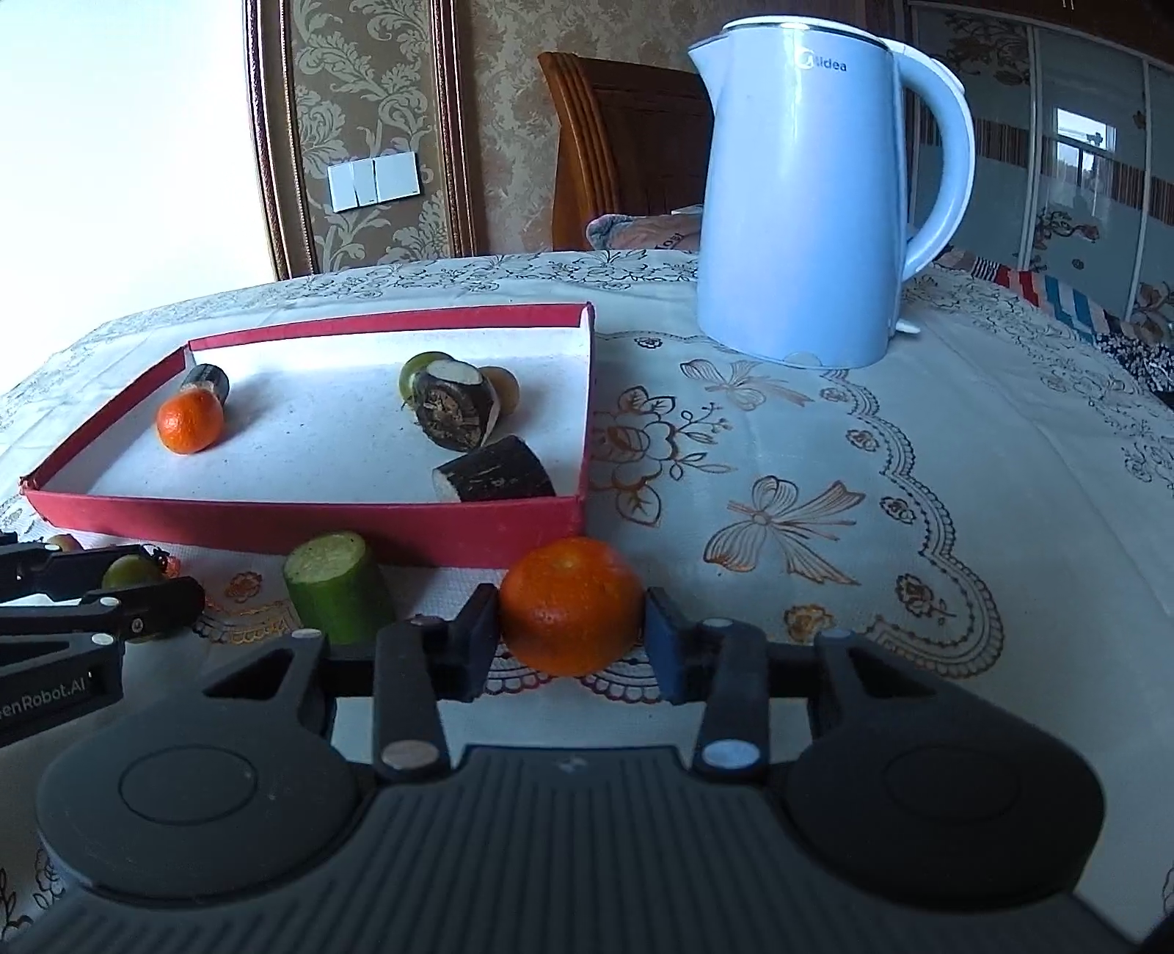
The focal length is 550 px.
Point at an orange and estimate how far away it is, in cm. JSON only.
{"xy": [572, 597], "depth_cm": 12.9}
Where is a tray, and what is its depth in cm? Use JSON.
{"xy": [320, 448], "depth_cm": 26.7}
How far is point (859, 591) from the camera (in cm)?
17.3
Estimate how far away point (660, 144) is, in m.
1.19
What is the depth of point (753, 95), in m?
0.27
